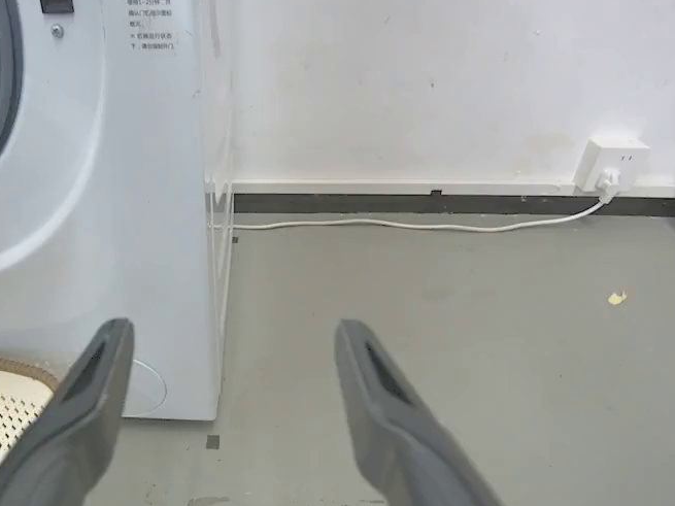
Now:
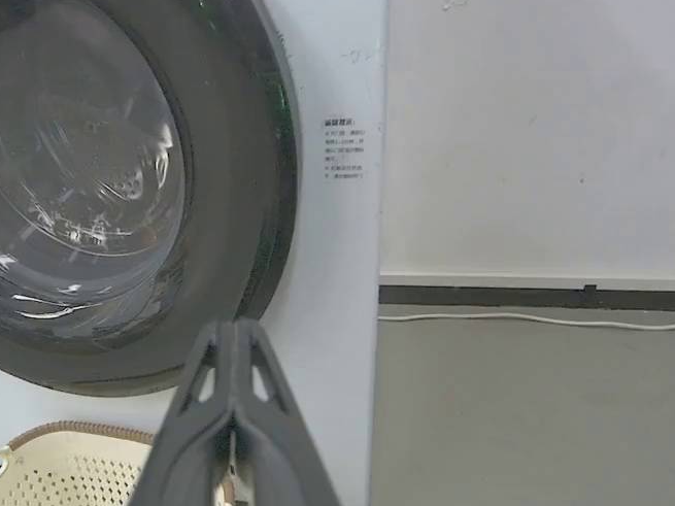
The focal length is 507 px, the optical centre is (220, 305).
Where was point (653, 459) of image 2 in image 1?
[477, 347]
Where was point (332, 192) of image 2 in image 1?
[141, 67]
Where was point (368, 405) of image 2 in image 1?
[205, 308]
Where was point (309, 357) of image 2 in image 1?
[140, 260]
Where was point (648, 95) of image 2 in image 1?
out of view
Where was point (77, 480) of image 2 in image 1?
out of view
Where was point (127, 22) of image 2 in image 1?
out of view
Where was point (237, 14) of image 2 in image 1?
out of view
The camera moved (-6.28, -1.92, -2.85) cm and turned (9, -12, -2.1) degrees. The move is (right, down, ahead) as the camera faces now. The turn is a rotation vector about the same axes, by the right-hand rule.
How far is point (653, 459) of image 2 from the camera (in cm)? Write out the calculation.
Match in image 1: (477, 347)
Lens distortion: too large to triangulate
Depth ~ 65.8 cm
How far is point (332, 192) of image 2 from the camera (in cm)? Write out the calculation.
Match in image 1: (141, 67)
Lens distortion: small
Corrected for the turn = (141, 67) rotated by (-9, 12, 2.1) degrees = (256, 159)
Shift in x = 256 - 332 = -76 px
Pixels from centre = 256 - 220 = 36 px
Depth = (focal length * move right - pixels from centre * move ahead) / shift = (507 * (-6.28) - 36 * (-2.85)) / (-76) = (-3183.96 - (-102.6)) / (-76) = -3081.36 / (-76) = 40.5 cm
